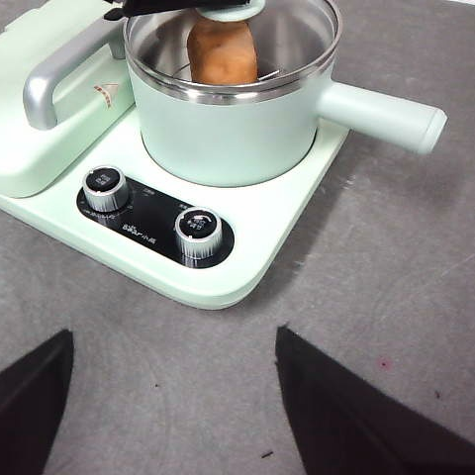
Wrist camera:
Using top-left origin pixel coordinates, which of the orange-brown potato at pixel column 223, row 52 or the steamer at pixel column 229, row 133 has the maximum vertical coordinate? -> The steamer
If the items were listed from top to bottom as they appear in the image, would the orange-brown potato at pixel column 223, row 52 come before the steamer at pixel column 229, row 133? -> Yes
